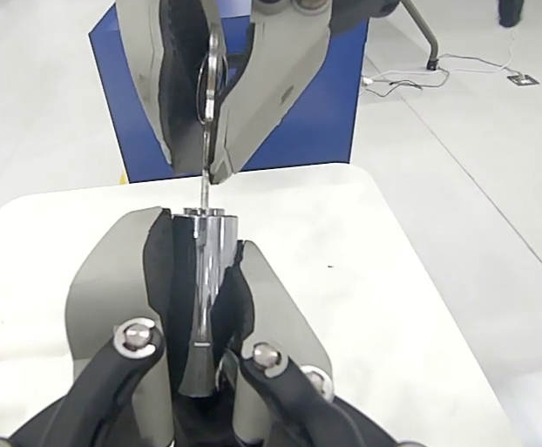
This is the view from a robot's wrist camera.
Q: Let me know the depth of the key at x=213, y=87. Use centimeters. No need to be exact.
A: It's roughly 10 centimeters from the lens.
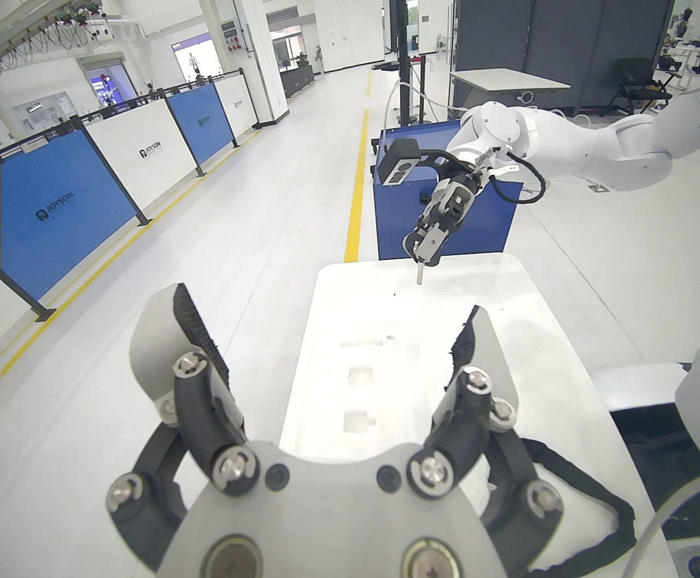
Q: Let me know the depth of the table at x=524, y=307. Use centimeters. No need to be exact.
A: It's roughly 62 centimeters from the lens.
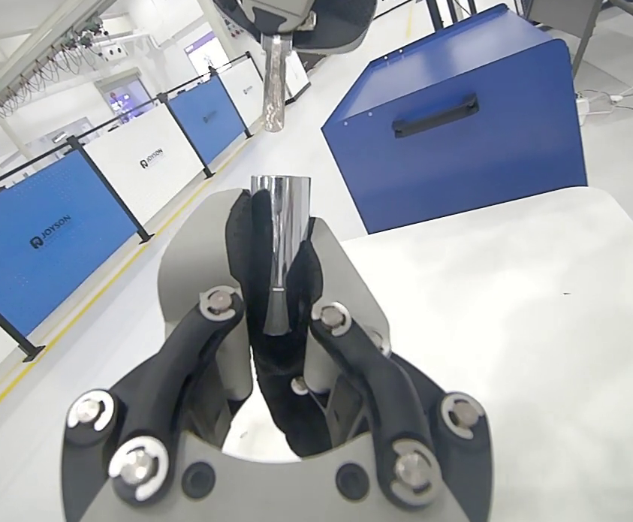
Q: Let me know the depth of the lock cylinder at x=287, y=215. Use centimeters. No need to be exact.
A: It's roughly 11 centimeters from the lens.
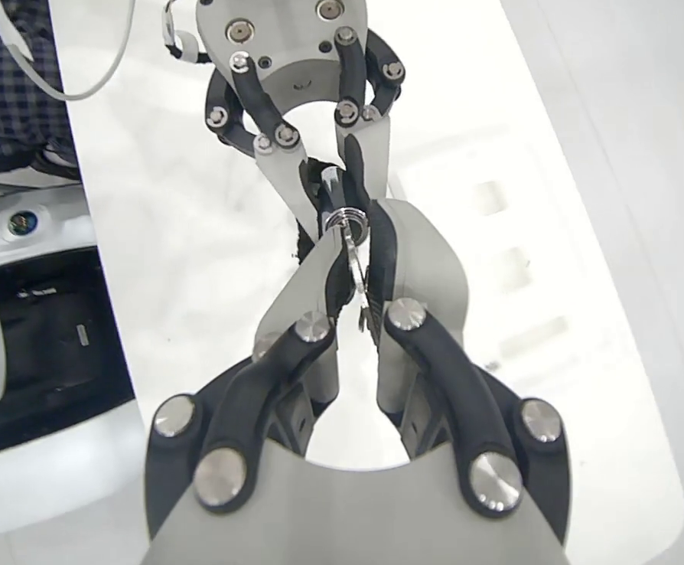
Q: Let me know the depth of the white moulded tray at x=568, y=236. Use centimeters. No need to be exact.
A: It's roughly 45 centimeters from the lens.
